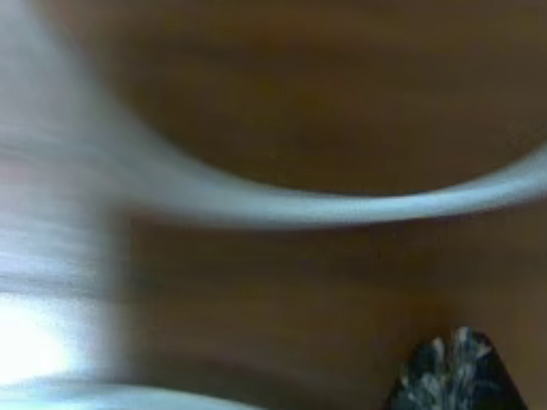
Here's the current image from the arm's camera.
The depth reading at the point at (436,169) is 3.5 inches.
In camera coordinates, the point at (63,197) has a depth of 3.5 inches.
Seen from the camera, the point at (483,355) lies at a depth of 3.6 inches.
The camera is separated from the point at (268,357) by 3.7 inches.
